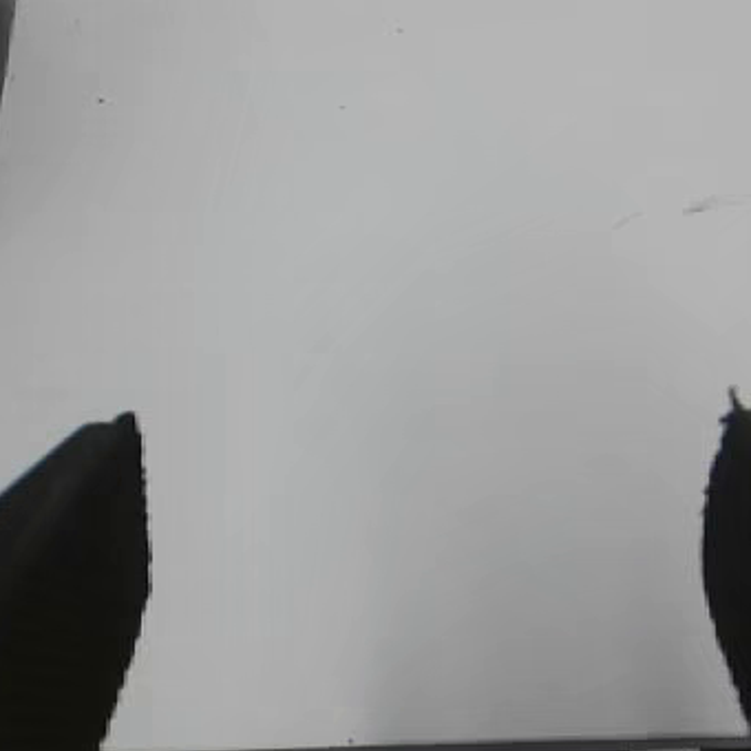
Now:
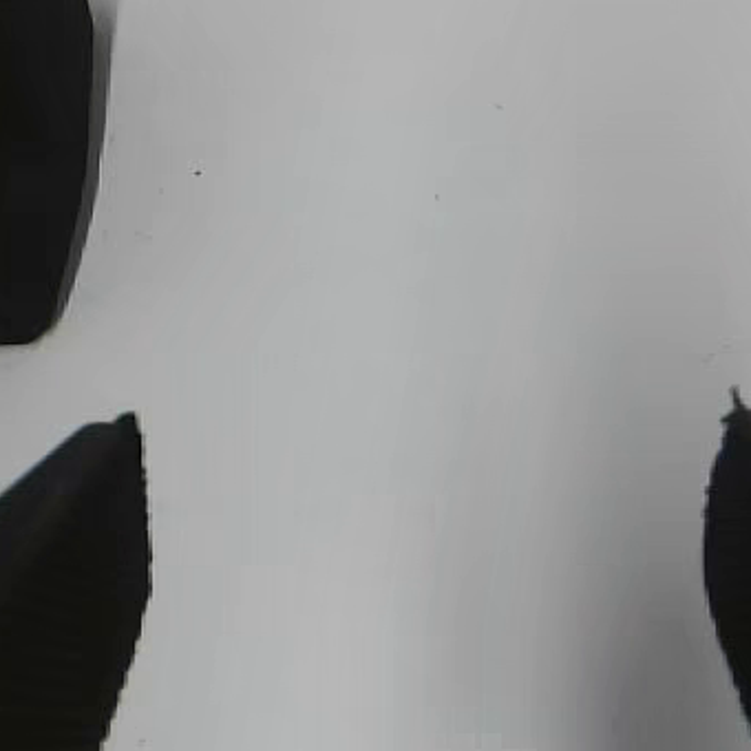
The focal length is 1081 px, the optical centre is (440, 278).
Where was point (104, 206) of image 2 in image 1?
[4, 135]
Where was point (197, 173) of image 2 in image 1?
[101, 101]
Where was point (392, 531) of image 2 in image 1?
[307, 404]
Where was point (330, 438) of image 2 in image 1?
[239, 324]
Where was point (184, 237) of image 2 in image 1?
[86, 156]
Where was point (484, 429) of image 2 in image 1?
[401, 304]
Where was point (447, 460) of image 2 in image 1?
[363, 335]
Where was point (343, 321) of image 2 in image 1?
[252, 218]
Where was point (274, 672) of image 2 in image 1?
[181, 551]
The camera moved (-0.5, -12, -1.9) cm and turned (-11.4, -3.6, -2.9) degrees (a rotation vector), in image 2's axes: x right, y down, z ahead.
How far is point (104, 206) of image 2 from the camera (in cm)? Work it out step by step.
In image 1: (4, 135)
Lens distortion: small
Without the rotation = (4, 135) rotated by (11.4, 3.6, 2.9) degrees = (75, -108)
Parallax in y = -108 - 206 = -314 px
Pixels from centre = -108 - 278 = -386 px
Depth = (focal length * move down - pixels from centre * move ahead) / parallax = (1081 * (-12) - (-386) * (-1.9)) / (-314) = (-12972 - 733.4) / (-314) = -13705.4 / (-314) = 43.6 cm
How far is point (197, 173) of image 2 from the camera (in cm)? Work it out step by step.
In image 1: (101, 101)
Lens distortion: small
Without the rotation = (101, 101) rotated by (11.4, 3.6, 2.9) degrees = (173, -141)
Parallax in y = -141 - 173 = -314 px
Pixels from centre = -141 - 278 = -419 px
Depth = (focal length * move down - pixels from centre * move ahead) / parallax = (1081 * (-12) - (-419) * (-1.9)) / (-314) = (-12972 - 796.1) / (-314) = -13768.1 / (-314) = 43.8 cm
